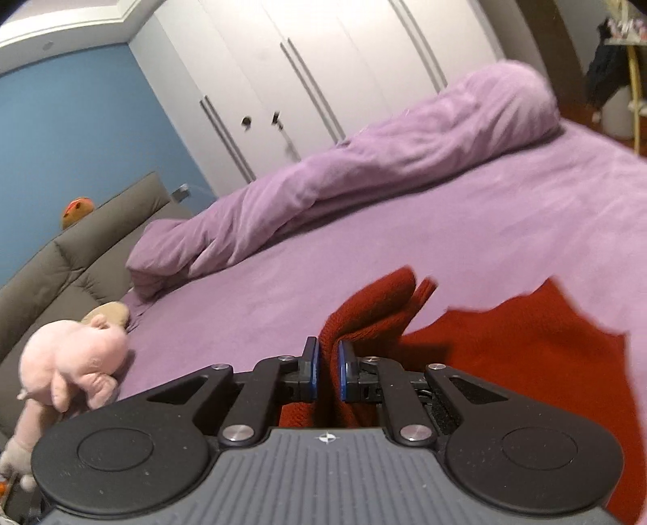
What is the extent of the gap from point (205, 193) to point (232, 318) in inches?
82.99

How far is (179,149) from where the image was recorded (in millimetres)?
2209

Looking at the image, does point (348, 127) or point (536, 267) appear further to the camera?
point (348, 127)

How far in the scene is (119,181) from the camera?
1692mm

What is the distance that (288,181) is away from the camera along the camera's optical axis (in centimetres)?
81.5

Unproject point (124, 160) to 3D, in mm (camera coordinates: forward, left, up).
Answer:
(1734, 1487, 832)

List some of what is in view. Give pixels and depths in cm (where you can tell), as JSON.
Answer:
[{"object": "grey headboard", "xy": [61, 267]}, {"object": "pink plush toy", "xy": [77, 364], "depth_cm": 52.1}, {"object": "rolled purple duvet", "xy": [364, 170], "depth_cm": 69.7}]

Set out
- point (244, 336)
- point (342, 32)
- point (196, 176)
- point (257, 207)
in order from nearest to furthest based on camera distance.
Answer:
point (244, 336) → point (257, 207) → point (342, 32) → point (196, 176)

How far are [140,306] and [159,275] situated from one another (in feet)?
0.639

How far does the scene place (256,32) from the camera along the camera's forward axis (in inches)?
62.10

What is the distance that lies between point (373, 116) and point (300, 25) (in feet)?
2.765

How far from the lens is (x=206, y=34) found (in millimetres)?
1611

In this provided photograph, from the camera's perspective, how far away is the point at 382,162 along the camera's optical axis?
26.55 inches

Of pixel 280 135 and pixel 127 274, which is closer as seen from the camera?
pixel 127 274

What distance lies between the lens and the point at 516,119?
20.95 inches

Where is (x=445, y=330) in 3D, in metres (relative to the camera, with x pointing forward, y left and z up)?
(0.305, -0.128, -0.062)

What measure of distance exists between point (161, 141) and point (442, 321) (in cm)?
256.8

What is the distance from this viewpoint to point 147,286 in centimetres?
108.5
